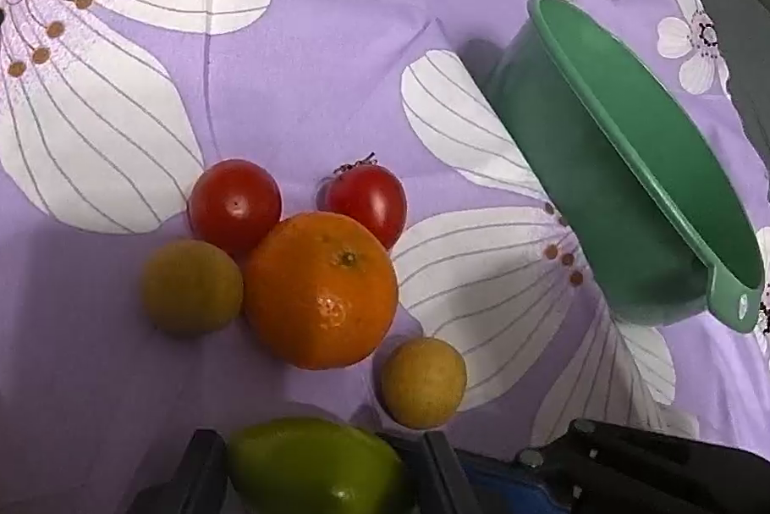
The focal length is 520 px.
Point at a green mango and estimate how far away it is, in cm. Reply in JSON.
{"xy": [313, 477], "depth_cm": 10.4}
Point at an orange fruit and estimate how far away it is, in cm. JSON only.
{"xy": [322, 293], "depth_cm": 12.6}
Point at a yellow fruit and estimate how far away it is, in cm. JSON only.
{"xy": [426, 373], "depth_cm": 14.5}
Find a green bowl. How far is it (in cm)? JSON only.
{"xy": [661, 224], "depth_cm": 17.2}
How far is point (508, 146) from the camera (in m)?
0.206
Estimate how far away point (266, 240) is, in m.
0.133
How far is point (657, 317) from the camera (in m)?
0.222
